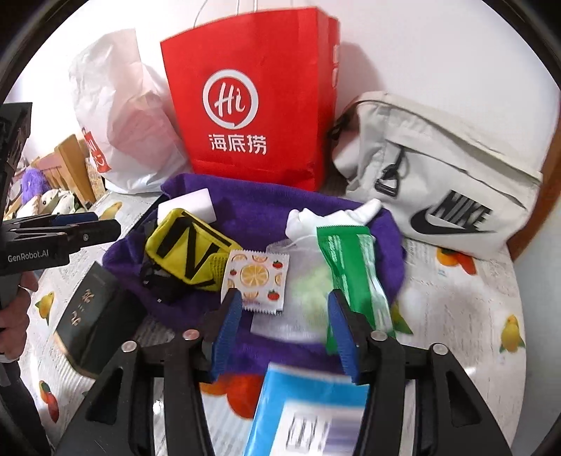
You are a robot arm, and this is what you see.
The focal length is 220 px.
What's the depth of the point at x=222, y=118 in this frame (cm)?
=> ~25.2 centimeters.
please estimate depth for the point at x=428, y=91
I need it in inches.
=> ~8.9 inches.
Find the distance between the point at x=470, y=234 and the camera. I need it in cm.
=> ~21.7 centimeters.
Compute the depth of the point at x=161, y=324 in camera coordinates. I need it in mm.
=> ~205 millimeters.
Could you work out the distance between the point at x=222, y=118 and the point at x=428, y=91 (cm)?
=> ~32.5 centimeters.
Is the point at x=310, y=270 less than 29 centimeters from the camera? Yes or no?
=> Yes.
